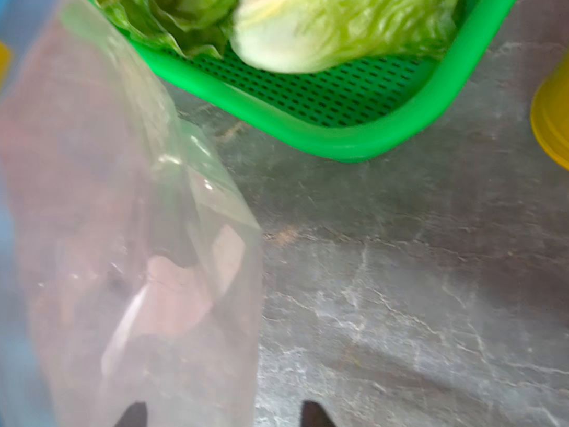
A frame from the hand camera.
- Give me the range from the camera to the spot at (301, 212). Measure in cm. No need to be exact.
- Roughly 30 cm.
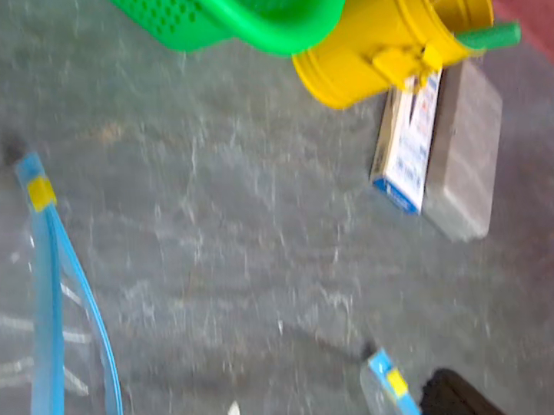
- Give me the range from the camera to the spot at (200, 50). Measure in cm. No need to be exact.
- Roughly 33 cm.
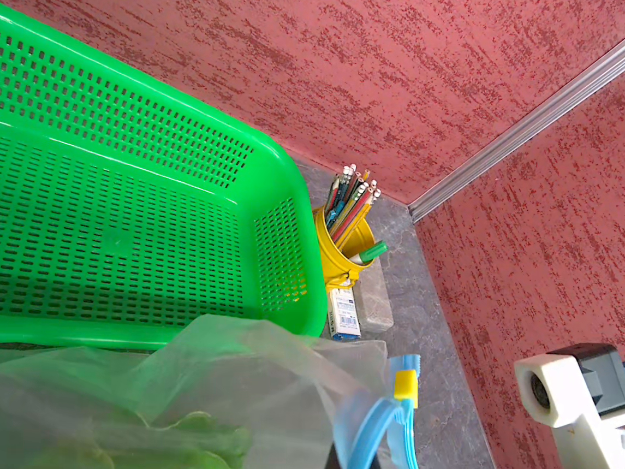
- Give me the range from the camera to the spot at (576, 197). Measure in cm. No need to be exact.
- Roughly 67 cm.
